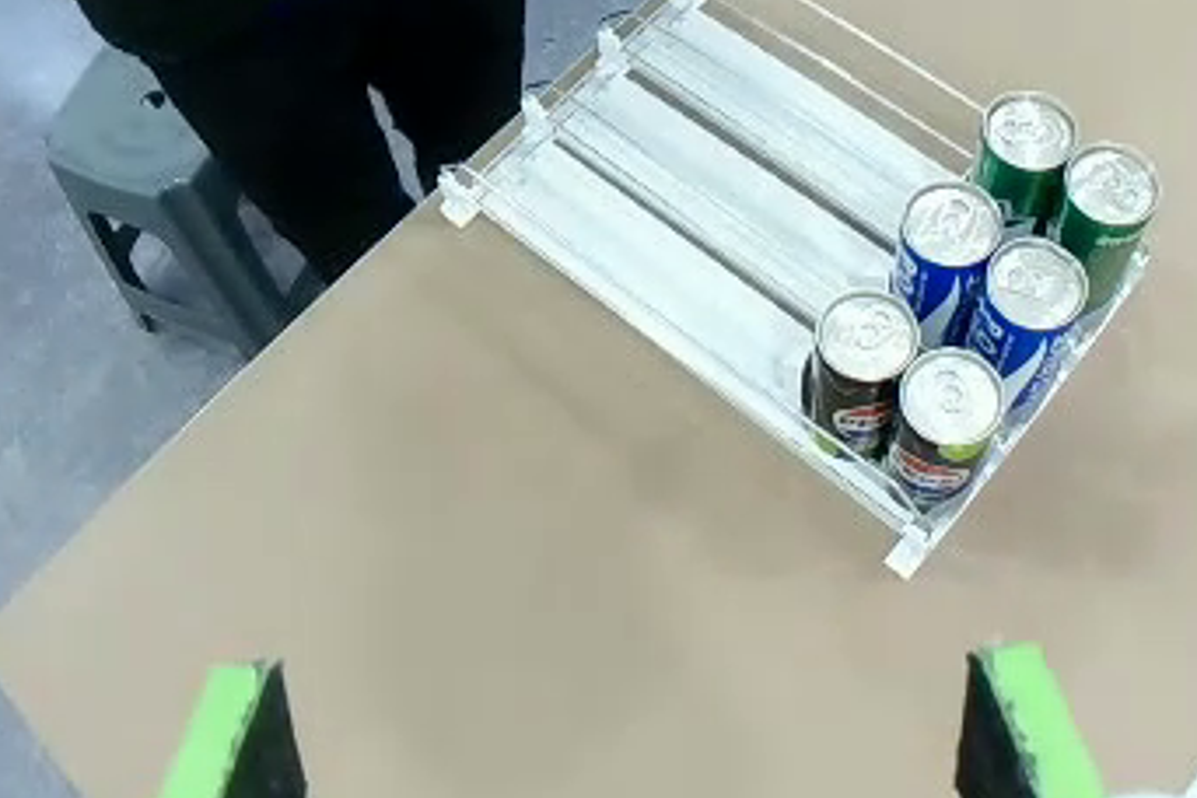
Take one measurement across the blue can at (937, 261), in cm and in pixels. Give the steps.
Real size ≈ 4.6 cm
Endpoints: (896, 246), (982, 278)
Size in pixels = √((982 − 896)² + (278 − 246)²) = 92 px
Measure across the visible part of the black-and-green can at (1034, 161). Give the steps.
Real size ≈ 4.7 cm
Endpoints: (980, 155), (1067, 165)
Size in pixels = √((1067 − 980)² + (165 − 155)²) = 88 px
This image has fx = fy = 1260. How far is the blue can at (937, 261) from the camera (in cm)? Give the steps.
Depth = focal length × real size / size in pixels = 1260 × 4.6 / 92 = 63.0 cm
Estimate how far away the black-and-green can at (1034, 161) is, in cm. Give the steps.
Depth = focal length × real size / size in pixels = 1260 × 4.7 / 88 = 67.3 cm
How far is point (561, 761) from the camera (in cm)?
64.9
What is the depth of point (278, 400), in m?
0.77
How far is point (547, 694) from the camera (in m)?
0.67
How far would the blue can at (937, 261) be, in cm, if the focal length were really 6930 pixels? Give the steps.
Depth = focal length × real size / size in pixels = 6930 × 4.6 / 92 = 346.5 cm
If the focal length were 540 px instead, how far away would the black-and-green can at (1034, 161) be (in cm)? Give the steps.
Depth = focal length × real size / size in pixels = 540 × 4.7 / 88 = 28.8 cm
